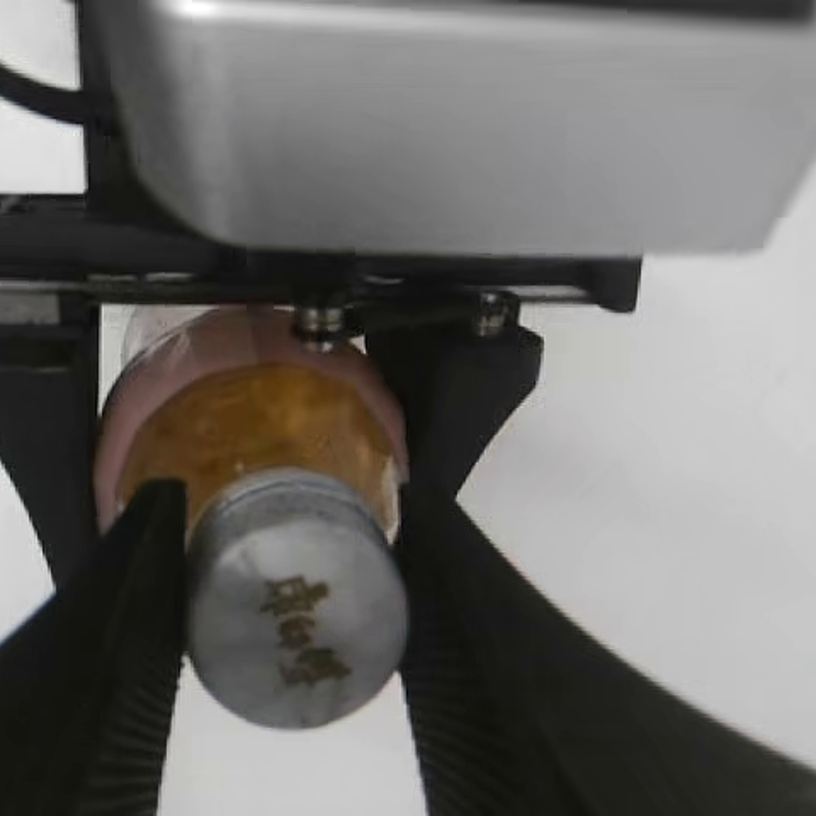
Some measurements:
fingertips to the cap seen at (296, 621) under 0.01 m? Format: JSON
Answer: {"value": false}
